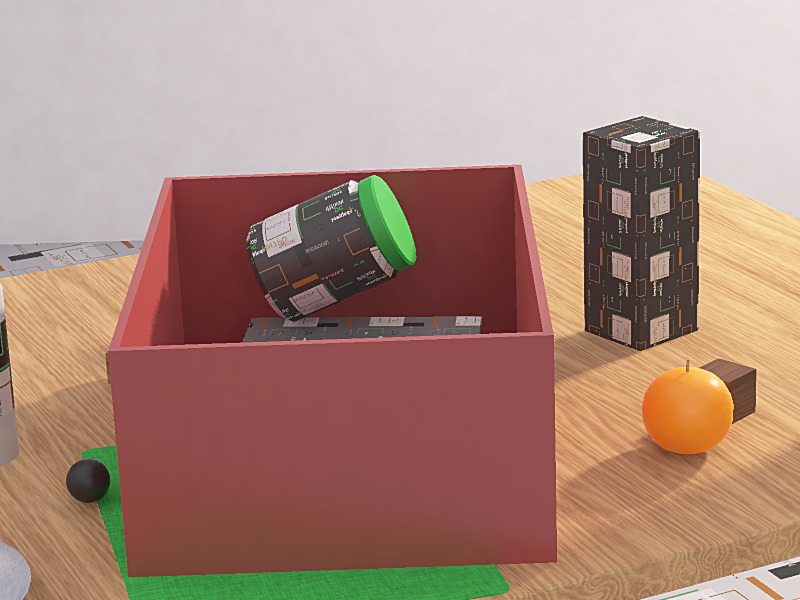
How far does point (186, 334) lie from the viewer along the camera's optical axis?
6.296 feet

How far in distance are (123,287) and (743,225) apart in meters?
0.621

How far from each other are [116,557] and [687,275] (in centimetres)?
60.8

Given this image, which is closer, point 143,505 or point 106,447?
point 143,505

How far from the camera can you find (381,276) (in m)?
1.781

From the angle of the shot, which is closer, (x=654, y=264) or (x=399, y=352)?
(x=399, y=352)

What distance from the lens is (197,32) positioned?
14.176 feet

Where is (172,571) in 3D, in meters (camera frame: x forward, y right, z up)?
(1.559, -0.159, -0.190)

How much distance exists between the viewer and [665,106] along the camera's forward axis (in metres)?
4.356

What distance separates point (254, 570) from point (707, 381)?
1.264ft

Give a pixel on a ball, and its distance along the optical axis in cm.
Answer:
(88, 480), 166.0 cm

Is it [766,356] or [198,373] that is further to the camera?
[766,356]

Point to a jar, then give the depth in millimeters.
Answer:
[330,248], 1765 millimeters

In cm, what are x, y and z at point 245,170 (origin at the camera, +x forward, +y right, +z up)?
(441.5, -30.6, 25.6)

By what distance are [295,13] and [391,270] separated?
8.471 ft

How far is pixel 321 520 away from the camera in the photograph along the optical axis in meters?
1.546

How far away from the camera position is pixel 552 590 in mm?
1526

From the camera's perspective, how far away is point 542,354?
1504 mm

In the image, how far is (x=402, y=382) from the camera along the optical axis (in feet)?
4.955
